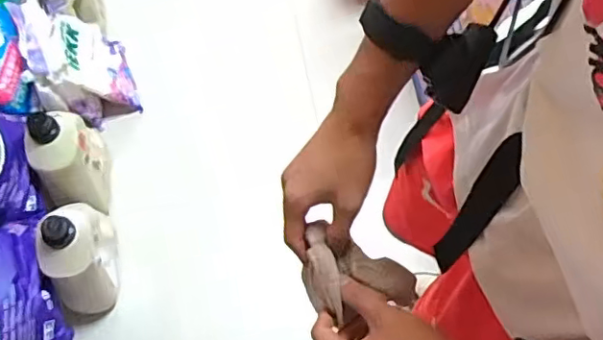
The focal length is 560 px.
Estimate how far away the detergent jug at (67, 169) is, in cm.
129.2
